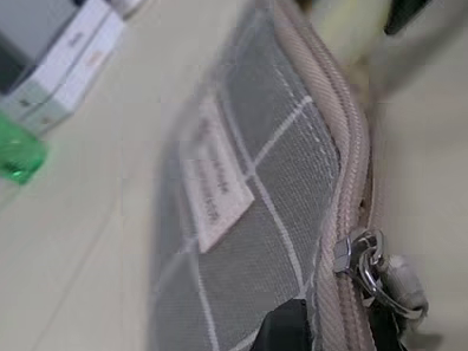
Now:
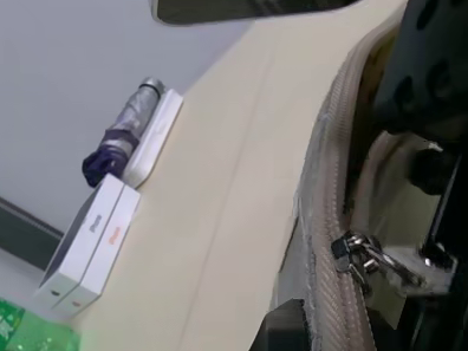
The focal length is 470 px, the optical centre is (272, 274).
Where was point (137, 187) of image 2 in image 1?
[124, 16]
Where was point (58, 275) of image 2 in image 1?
[31, 82]
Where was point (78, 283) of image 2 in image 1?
[51, 94]
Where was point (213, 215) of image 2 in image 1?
[201, 36]
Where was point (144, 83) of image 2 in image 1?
out of view
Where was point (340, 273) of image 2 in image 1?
moved
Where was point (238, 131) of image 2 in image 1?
out of view
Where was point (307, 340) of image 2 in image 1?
on the gripper
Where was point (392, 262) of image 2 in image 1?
moved
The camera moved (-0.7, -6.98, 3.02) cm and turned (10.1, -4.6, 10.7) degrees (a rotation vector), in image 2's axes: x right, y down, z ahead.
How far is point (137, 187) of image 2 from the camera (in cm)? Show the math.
In image 1: (124, 16)
Lens distortion: too large to triangulate
Depth by eye ≈ 66.2 cm
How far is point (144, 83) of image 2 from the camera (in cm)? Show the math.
In image 1: out of view, so can't triangulate
Depth by eye ≈ 73.0 cm
